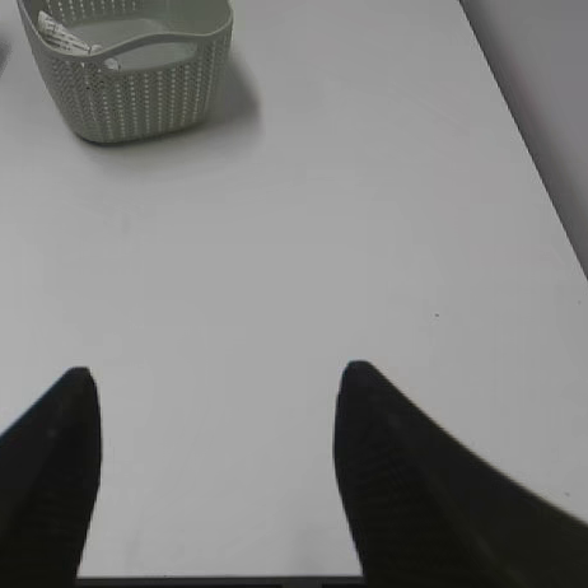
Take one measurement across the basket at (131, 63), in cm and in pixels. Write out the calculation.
Physical size ~ 13.4 cm
Opposite edges: (40, 72), (220, 72)
Size in pixels = 220 - 40 = 180 px
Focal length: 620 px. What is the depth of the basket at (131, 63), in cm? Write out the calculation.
Depth = focal length * physical size / size in pixels = 620 * 13.4 / 180 = 46.2 cm
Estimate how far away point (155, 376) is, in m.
0.373
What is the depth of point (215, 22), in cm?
50.6
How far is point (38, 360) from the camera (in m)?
0.377
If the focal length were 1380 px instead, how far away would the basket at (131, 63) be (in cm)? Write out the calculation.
Depth = focal length * physical size / size in pixels = 1380 * 13.4 / 180 = 102.7 cm
